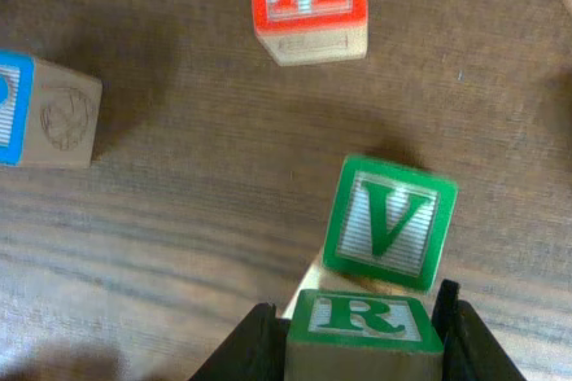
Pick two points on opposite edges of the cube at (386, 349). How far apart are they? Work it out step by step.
Real size ≈ 2.9 cm
Edge pixels: (286, 349), (442, 349)
Size in the image = 442 - 286 = 156 px
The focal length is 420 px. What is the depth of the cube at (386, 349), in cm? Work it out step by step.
Distance = focal length · real size / size in the image = 420 · 2.9 / 156 = 7.8 cm
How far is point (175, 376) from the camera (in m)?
0.145
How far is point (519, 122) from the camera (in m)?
0.136
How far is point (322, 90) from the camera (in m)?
0.140
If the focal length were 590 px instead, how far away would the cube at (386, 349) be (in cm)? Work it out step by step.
Distance = focal length · real size / size in the image = 590 · 2.9 / 156 = 11.0 cm
